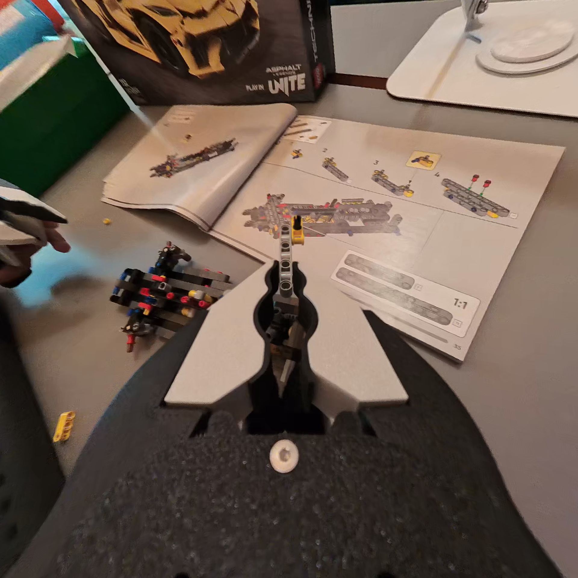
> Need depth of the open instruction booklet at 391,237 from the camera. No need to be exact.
20 cm
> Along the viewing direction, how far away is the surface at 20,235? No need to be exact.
21 cm
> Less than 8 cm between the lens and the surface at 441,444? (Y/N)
Y
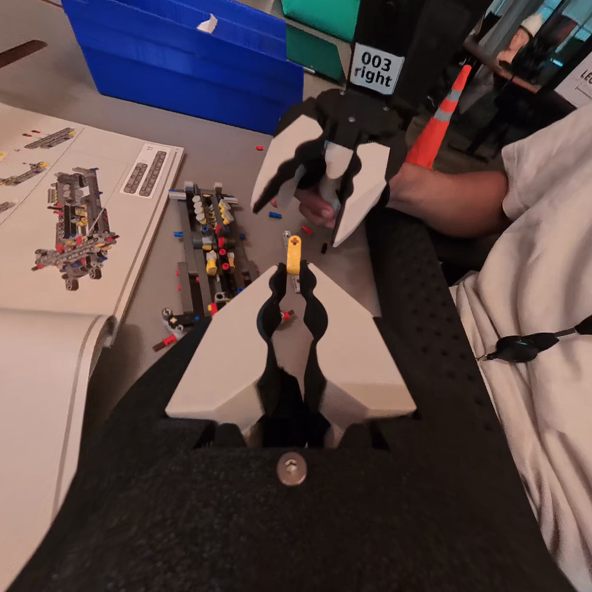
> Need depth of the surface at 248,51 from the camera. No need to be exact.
32 cm
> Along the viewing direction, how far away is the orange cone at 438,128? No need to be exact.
178 cm
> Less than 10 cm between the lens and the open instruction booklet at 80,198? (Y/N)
N
